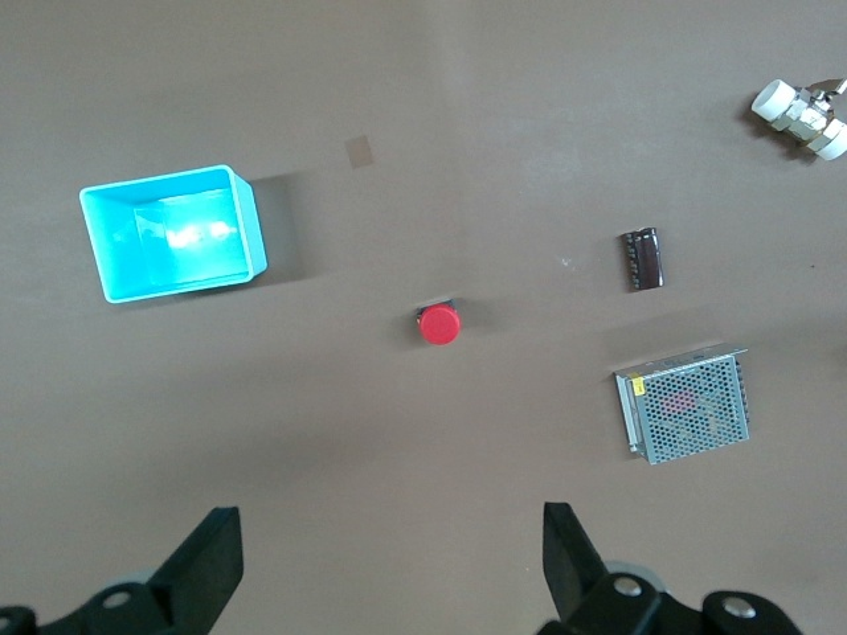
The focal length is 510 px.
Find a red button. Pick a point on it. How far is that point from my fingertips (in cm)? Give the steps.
Where the fingertips would meet: at (395, 517), depth ≈ 16.4 cm
Red button: at (438, 324), depth ≈ 48.9 cm
Forward = object depth − fingertip depth = 48.9 − 16.4 = 32.5 cm
Right of the fingertips ≈ 2.1 cm
Down from the fingertips ≈ -6.1 cm
Total distance = √(forward² + right² + down²) = √(32.5² + 2.1² + (-6.1)²) = 33.1 cm
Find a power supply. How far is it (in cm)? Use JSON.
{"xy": [684, 404], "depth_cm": 54.1}
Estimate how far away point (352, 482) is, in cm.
58.8
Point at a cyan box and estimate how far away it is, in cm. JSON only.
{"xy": [172, 236], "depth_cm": 54.5}
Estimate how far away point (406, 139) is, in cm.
53.2
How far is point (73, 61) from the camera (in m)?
0.519
